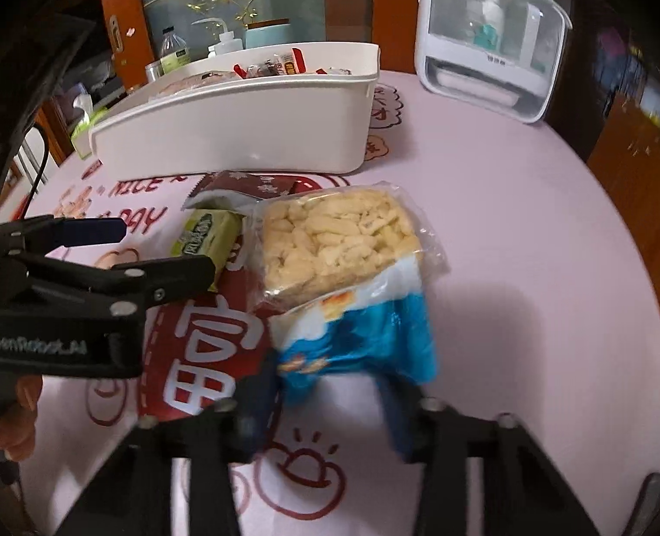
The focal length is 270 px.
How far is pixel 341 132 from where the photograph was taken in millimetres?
172

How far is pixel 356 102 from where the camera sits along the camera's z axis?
15.0cm

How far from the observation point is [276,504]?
84 mm

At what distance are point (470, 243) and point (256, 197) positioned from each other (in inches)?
6.14

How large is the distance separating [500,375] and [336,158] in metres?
0.186

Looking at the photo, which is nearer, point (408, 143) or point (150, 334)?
point (150, 334)

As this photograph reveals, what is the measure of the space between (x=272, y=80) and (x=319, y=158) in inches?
2.89

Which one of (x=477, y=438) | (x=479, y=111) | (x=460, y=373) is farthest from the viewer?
(x=479, y=111)

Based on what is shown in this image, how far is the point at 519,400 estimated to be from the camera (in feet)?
0.349

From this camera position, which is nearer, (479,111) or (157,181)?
(157,181)

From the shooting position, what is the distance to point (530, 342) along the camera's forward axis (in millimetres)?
126

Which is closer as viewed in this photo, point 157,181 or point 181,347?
point 181,347

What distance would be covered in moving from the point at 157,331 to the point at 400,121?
32.7 centimetres

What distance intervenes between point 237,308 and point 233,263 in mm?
33

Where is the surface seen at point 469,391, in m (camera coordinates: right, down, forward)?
(0.073, 0.063, 0.113)

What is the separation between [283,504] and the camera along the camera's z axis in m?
0.084

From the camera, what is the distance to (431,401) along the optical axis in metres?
0.076

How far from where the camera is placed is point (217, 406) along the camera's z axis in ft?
0.236

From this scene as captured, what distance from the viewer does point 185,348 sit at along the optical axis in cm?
12.9

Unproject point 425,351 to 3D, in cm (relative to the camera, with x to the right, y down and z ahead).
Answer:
(3.7, 3.2, 9.4)

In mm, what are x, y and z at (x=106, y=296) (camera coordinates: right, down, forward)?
(-69, 7, 60)

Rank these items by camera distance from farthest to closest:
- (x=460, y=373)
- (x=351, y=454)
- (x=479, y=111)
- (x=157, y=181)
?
(x=479, y=111) → (x=157, y=181) → (x=460, y=373) → (x=351, y=454)

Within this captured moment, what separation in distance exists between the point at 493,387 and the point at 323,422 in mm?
93
